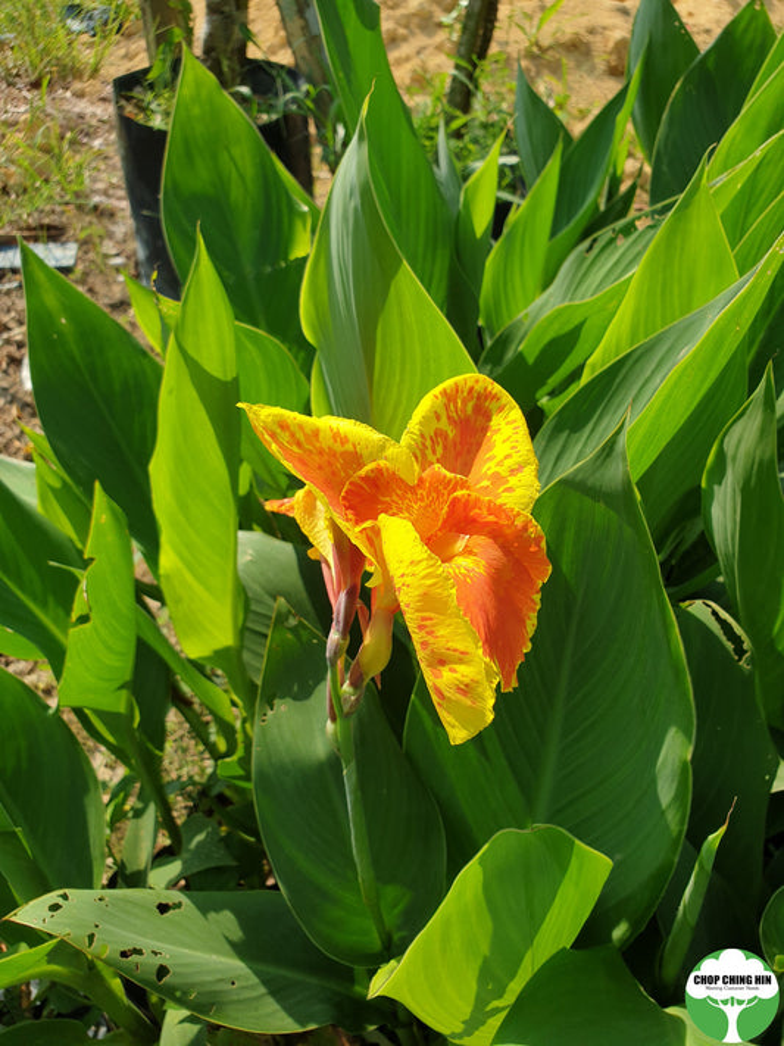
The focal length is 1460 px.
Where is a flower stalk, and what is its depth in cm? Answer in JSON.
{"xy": [356, 805], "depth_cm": 65.3}
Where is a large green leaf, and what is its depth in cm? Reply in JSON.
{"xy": [583, 706], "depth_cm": 72.2}
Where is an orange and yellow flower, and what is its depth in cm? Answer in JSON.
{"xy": [425, 536], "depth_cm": 57.5}
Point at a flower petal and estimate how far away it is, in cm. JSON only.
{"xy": [440, 633], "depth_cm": 53.8}
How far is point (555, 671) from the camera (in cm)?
72.1
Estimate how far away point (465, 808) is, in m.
0.756
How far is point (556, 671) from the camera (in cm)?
72.0
